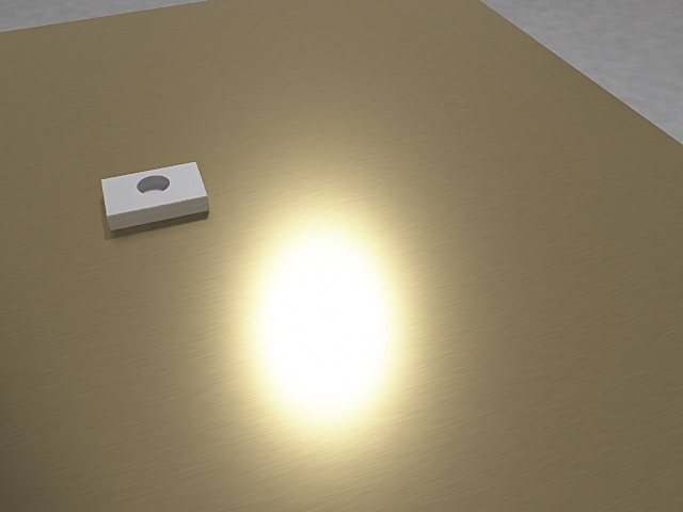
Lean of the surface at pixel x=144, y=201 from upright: 90 deg
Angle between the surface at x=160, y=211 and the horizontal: 89 deg
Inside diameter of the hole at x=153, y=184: 2cm
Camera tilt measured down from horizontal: 41 deg
